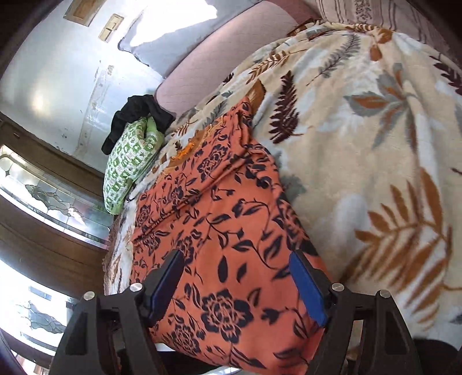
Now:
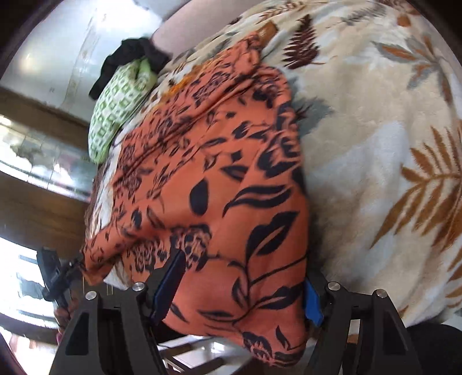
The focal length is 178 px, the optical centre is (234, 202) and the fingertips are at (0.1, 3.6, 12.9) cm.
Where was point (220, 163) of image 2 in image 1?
[230, 242]
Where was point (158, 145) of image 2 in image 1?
[173, 212]
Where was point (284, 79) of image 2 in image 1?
[271, 160]
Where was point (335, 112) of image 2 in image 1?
[307, 190]
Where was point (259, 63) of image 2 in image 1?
[249, 140]
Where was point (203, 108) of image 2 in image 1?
[207, 183]
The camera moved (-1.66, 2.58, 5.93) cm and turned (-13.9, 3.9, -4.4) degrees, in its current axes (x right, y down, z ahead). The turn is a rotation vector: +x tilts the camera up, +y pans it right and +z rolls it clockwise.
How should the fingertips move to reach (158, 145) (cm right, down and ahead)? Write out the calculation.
Same point in image 1: (173, 212)
Lens distortion: too large to triangulate
Depth ≈ 29.0 cm
Right of the camera ≈ -13.7 cm
Down from the camera ≈ -10.4 cm
Offset = (right, down, depth) - fingertips = (-13.7, -10.4, 29.0) - (0.1, 3.6, 12.9) = (-13.8, -14.0, 16.1) cm
Between the fingers? no
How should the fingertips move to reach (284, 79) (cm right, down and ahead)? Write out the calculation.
Same point in image 1: (271, 160)
Lens distortion: too large to triangulate
Depth ≈ 15.7 cm
Right of the camera ≈ 5.6 cm
Down from the camera ≈ -13.8 cm
Offset = (right, down, depth) - fingertips = (5.6, -13.8, 15.7) - (0.1, 3.6, 12.9) = (5.5, -17.4, 2.8) cm
Between the fingers? no
